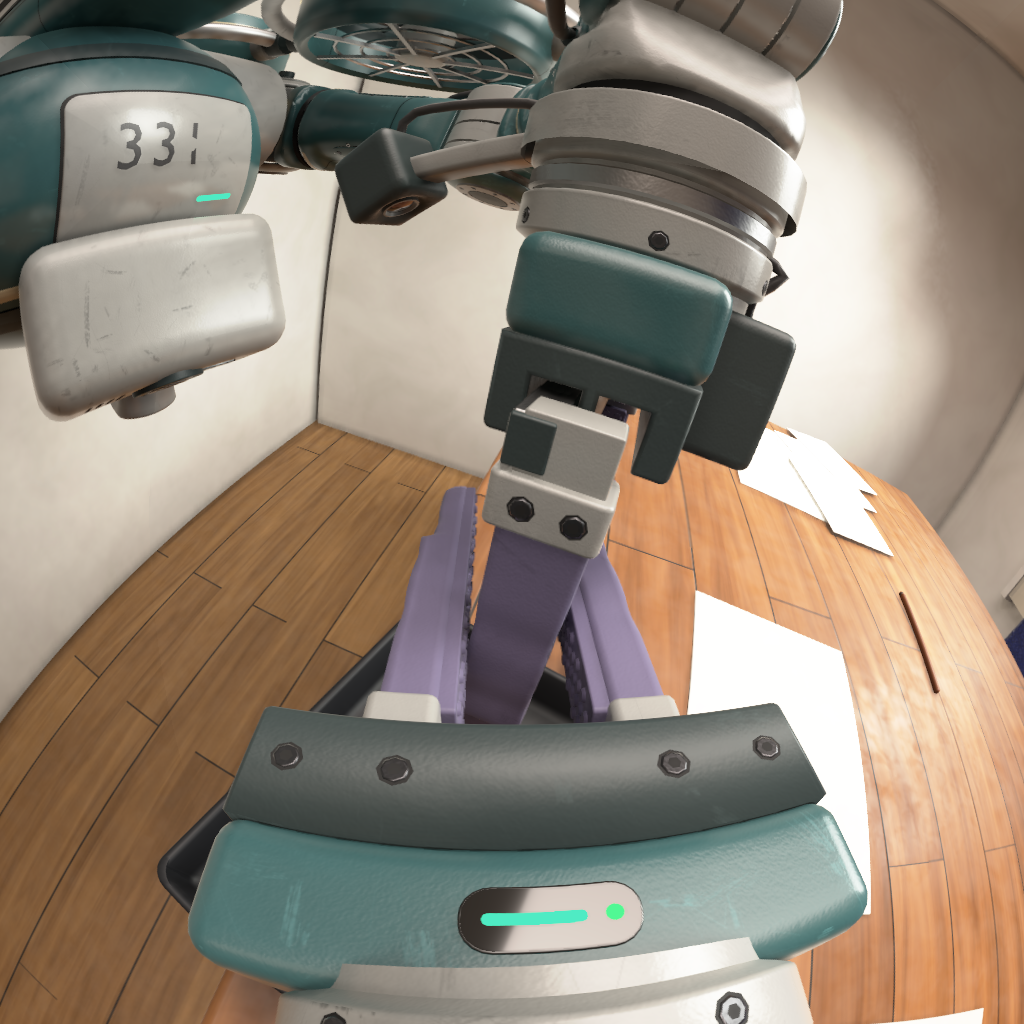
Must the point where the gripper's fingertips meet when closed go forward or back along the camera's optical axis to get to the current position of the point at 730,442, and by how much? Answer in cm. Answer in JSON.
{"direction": "back", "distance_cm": 6.9}

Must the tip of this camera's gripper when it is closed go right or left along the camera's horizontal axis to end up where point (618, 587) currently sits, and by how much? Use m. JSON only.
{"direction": "right", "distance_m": 0.027}

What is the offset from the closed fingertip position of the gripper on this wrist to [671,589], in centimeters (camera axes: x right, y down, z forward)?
(17.1, 8.4, 30.0)

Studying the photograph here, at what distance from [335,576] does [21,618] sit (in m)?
0.943

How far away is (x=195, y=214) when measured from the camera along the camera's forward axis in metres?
0.162

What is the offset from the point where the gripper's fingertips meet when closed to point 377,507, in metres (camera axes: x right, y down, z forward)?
(-0.478, -0.015, 1.430)

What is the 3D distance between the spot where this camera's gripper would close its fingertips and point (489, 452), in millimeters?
1679

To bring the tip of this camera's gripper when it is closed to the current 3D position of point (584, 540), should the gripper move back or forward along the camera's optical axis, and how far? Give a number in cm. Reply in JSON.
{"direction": "back", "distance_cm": 9.0}

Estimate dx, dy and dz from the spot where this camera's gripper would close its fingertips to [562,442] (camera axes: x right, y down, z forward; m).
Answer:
(0.009, -0.010, -0.095)

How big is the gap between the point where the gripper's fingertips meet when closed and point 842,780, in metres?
0.421

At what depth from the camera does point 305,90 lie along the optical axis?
227 millimetres

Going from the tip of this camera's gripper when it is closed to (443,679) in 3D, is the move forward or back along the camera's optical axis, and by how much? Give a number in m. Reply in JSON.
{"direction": "back", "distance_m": 0.087}

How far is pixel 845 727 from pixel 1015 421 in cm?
193.9

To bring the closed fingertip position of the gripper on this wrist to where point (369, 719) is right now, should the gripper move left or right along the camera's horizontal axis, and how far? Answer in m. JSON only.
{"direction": "left", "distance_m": 0.019}

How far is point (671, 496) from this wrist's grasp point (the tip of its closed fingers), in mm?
512

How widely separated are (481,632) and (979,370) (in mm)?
2144

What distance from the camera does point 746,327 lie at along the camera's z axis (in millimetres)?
87

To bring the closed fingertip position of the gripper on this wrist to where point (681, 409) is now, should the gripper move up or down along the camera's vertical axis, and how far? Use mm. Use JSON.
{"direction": "up", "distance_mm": 17}

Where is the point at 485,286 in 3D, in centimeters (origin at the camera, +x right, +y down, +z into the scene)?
(-9.1, -77.8, 146.2)

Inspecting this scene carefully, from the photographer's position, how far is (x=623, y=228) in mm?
72
